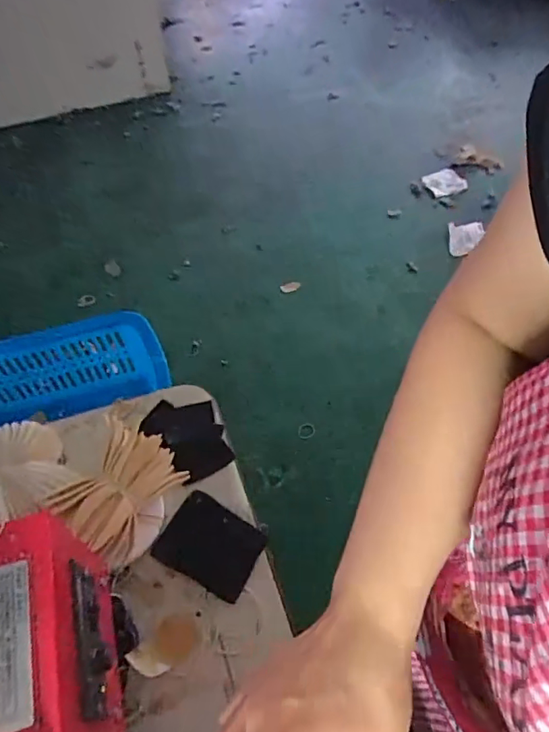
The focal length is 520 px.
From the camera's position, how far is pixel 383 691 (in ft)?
0.844

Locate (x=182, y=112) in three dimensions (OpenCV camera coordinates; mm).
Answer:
(-470, -1295, 2656)

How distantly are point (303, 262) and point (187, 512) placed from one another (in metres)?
1.406

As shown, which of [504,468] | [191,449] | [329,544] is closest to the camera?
[504,468]

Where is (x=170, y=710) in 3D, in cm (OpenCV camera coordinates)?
(-9.2, 30.7, 46.4)

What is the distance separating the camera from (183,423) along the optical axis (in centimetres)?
62.6

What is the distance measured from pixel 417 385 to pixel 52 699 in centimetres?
28.8

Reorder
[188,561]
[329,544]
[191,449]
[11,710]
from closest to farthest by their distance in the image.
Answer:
[11,710] → [188,561] → [191,449] → [329,544]

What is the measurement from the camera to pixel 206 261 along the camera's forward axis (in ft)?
6.526

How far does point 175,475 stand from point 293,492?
0.837m

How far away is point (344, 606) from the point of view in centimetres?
28.2

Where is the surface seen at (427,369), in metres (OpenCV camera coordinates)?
(0.096, 0.002, 0.327)

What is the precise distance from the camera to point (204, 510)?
1.834 feet

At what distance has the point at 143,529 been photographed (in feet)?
1.757

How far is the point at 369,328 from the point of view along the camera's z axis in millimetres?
1768

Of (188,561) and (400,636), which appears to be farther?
(188,561)

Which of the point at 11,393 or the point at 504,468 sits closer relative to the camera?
the point at 504,468

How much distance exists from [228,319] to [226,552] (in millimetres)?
1239

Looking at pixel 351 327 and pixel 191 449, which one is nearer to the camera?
pixel 191 449

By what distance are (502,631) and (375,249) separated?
1.773m

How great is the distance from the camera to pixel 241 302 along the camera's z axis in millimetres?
1741

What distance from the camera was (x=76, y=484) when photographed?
1.700 feet

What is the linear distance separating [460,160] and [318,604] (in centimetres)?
185.0
